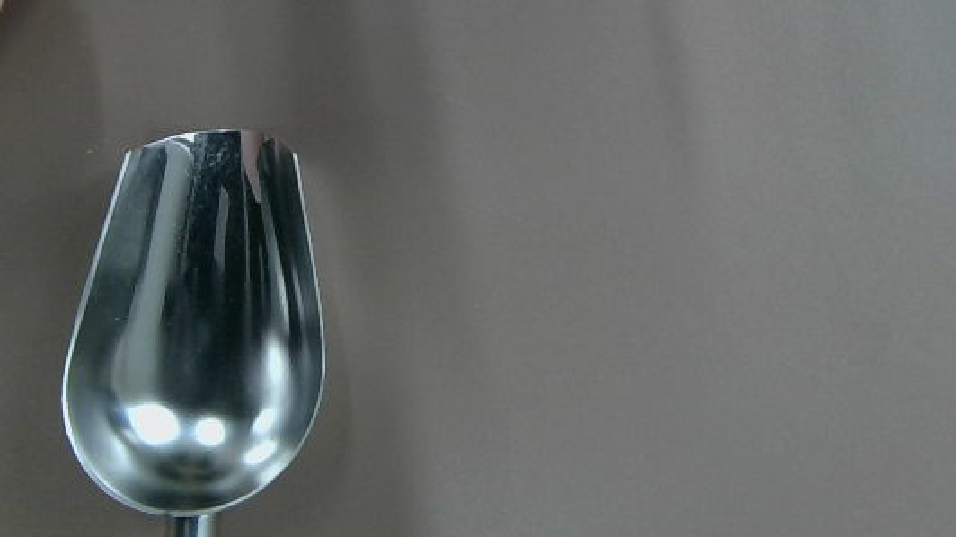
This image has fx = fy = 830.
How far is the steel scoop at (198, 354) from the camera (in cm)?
30.7
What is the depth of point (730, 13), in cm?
34.4
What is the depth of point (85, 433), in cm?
30.2
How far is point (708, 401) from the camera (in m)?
0.332
